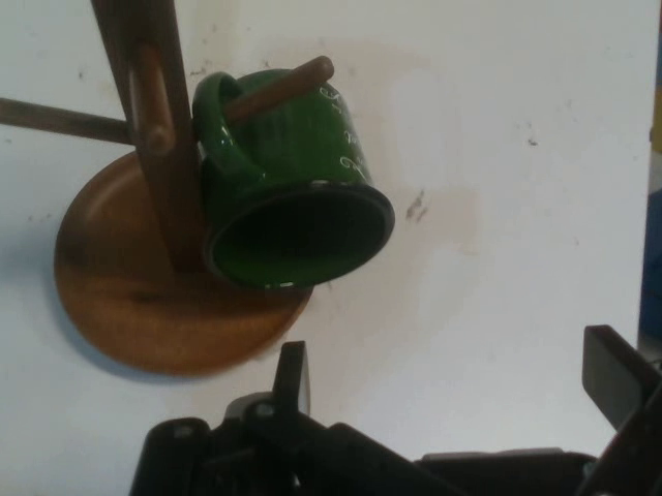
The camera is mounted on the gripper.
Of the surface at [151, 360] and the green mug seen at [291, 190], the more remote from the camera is the surface at [151, 360].
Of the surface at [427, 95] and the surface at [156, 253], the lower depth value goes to the surface at [156, 253].
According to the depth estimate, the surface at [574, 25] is 0.494 m from the camera.
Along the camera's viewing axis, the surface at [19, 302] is 0.364 m out.
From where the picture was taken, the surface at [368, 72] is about 0.456 m away.
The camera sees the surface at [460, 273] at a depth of 0.400 m.
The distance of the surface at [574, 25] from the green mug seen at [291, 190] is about 0.347 m.
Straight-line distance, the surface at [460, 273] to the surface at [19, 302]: 0.266 m.
